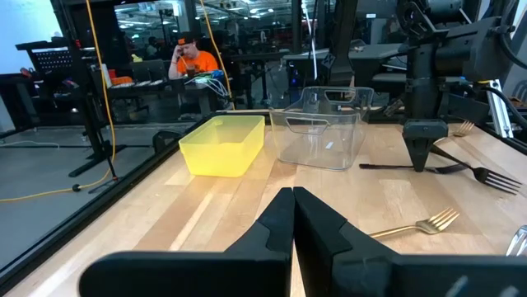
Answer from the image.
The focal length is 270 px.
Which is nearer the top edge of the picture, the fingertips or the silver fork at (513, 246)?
the fingertips
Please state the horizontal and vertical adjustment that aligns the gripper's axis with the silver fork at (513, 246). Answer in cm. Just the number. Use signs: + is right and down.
[24.9, 13.2]
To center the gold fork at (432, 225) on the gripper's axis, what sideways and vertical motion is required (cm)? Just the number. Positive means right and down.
[19.9, 14.5]
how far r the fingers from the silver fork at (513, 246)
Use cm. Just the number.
31.1
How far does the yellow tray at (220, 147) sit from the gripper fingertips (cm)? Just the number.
36.9
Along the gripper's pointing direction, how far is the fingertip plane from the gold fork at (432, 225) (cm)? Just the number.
18.5
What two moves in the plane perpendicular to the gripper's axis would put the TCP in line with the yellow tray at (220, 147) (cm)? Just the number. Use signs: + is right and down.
[-9.1, 9.7]
